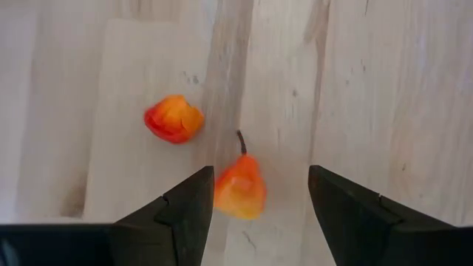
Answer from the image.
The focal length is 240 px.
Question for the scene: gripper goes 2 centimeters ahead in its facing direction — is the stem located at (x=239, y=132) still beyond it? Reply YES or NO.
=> YES.
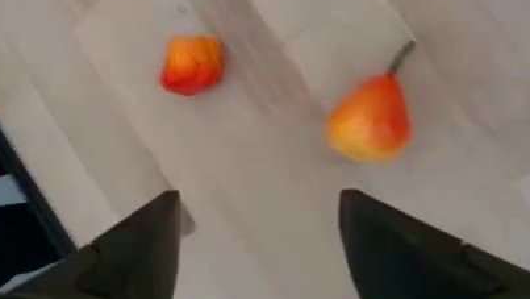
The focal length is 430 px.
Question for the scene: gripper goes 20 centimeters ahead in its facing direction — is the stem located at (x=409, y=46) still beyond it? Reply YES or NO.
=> NO.
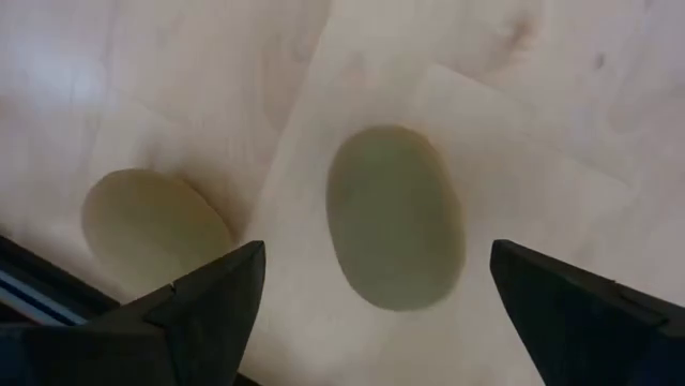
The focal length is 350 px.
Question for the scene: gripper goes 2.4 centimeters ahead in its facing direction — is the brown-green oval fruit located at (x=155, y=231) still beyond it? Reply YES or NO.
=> YES.
